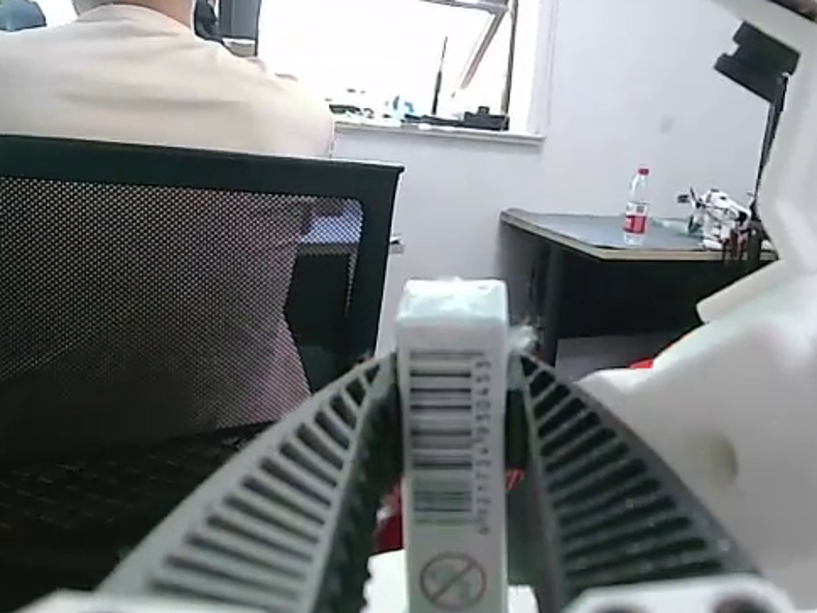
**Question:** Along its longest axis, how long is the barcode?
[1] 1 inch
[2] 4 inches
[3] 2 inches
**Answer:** 1

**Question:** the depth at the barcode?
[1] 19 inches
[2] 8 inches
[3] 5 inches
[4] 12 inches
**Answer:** 3

